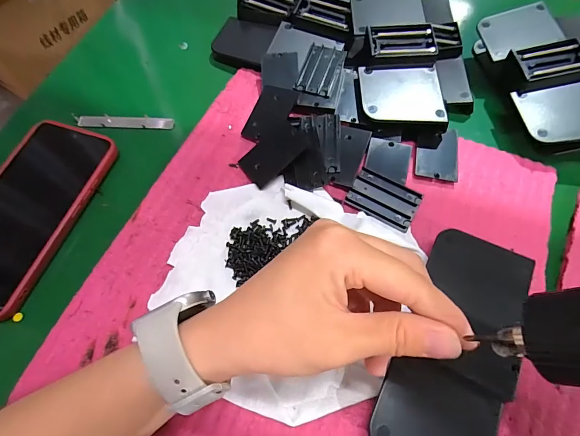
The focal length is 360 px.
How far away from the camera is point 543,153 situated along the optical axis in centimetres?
33.8

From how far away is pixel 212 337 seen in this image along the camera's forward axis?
169mm

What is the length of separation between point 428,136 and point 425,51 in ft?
0.262

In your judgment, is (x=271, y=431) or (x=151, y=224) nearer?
(x=271, y=431)

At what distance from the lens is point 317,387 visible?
0.763 feet

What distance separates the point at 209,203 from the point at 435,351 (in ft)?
0.646

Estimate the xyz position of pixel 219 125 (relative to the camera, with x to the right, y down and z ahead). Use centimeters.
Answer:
(-6.5, -8.6, 33.1)

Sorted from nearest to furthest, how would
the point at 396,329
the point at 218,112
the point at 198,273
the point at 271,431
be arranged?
the point at 396,329 < the point at 271,431 < the point at 198,273 < the point at 218,112

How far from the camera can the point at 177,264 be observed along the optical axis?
268 millimetres

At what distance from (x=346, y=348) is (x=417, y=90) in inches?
9.65

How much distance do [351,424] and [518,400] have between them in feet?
0.367

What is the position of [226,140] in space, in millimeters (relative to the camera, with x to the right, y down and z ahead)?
(-57, -69, 324)

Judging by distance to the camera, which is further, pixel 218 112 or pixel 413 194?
pixel 218 112

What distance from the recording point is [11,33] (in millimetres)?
1107

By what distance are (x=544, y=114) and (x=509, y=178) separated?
0.208 feet

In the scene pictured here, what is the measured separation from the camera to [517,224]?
294 mm

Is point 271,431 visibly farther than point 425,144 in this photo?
No

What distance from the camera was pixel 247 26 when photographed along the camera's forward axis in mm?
400

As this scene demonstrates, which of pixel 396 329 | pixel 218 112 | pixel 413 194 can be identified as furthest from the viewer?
pixel 218 112

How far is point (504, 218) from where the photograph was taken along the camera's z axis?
29.6cm

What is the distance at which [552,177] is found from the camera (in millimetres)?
313

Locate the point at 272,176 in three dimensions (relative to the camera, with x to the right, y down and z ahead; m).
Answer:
(-0.015, -0.034, 0.299)

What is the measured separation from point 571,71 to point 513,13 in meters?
0.086
